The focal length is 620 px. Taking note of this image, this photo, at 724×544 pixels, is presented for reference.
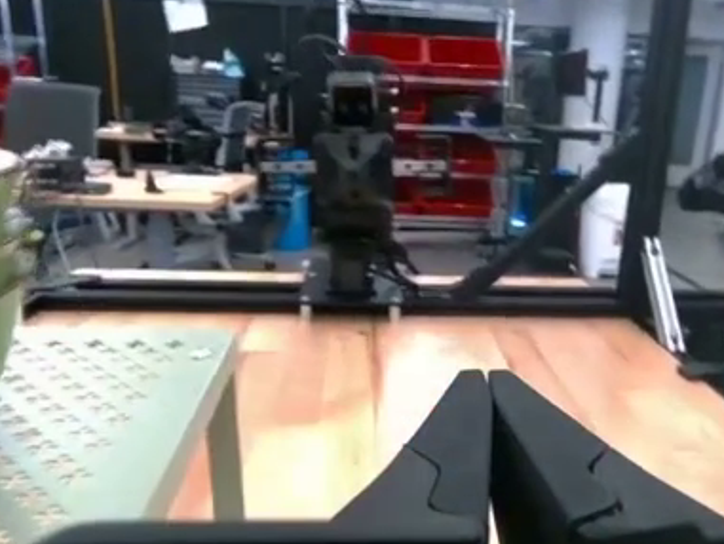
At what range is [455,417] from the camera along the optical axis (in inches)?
3.23

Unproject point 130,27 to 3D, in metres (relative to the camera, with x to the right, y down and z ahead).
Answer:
(-1.534, -1.633, 4.385)

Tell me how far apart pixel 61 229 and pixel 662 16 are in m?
2.653

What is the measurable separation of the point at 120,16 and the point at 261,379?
4456 mm

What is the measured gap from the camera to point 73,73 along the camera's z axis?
441.5cm

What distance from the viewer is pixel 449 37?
442.5 cm

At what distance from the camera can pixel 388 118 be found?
62.3 centimetres

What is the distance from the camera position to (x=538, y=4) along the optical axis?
14.267ft

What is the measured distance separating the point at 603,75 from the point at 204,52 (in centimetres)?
275.0

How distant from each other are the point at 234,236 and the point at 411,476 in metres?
2.441

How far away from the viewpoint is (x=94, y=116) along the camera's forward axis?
3113 millimetres

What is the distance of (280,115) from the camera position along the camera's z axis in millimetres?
4551

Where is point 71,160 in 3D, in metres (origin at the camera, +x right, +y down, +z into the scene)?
(-1.002, -0.384, 2.285)

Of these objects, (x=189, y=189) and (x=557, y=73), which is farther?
(x=557, y=73)

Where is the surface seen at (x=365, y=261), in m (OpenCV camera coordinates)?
(0.007, -0.012, 0.766)

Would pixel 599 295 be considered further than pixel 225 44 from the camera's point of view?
No

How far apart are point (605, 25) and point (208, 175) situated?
3260mm

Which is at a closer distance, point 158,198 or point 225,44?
point 158,198

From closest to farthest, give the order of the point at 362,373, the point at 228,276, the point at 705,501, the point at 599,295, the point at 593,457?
the point at 593,457 < the point at 705,501 < the point at 362,373 < the point at 599,295 < the point at 228,276

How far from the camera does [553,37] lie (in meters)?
4.359

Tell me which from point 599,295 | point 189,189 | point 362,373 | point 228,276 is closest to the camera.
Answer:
point 362,373

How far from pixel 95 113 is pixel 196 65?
140.0cm

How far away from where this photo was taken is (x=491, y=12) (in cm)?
448.6
